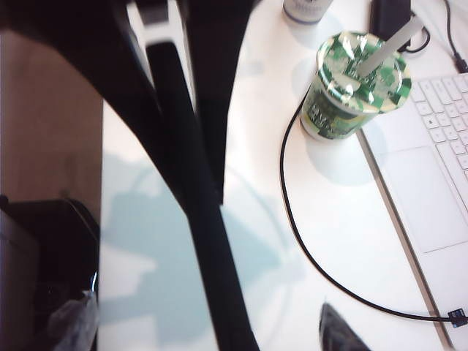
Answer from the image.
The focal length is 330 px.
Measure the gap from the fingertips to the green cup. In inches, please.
9.5 in
